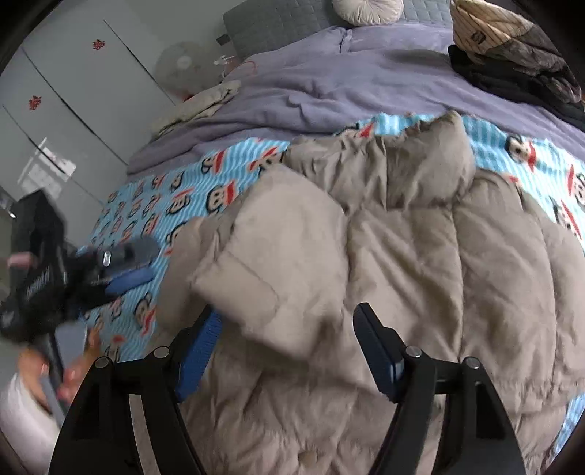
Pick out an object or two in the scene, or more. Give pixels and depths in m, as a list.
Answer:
- purple quilt [347,76]: 0.420 m
- blue monkey blanket [175,204]: 0.434 m
- big puffy coat [420,262]: 0.167 m

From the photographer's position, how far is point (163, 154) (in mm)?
666

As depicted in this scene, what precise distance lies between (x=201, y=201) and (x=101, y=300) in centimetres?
26.1

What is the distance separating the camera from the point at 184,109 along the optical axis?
67.2cm

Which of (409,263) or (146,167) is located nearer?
(409,263)

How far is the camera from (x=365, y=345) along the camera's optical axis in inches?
3.57

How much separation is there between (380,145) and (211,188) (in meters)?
0.307

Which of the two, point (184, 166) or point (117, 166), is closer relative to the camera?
point (184, 166)

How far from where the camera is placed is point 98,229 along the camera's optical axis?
67.4 cm

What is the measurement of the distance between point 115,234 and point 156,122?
56.8cm

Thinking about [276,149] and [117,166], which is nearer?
[276,149]

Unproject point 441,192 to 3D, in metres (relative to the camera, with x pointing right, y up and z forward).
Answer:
(0.139, 0.052, 0.165)

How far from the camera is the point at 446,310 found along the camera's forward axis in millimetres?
138

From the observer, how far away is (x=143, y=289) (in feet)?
1.134

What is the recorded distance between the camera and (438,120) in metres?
0.162

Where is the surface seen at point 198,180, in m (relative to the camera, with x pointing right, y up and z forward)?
(-0.189, 0.148, 0.436)

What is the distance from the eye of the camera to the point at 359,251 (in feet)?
0.585

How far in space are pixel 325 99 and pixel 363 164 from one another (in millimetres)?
293
